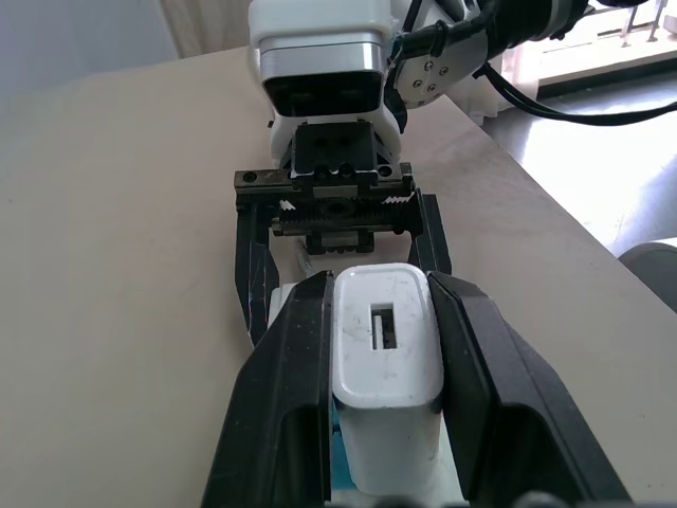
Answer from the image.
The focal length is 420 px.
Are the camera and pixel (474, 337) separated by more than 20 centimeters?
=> No.
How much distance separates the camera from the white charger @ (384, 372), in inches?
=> That's 3.0 inches.
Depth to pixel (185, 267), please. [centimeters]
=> Somewhere near 22.8 centimeters.
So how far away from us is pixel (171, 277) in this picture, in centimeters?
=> Roughly 22.3 centimeters from the viewpoint.
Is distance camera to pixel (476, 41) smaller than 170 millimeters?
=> No.
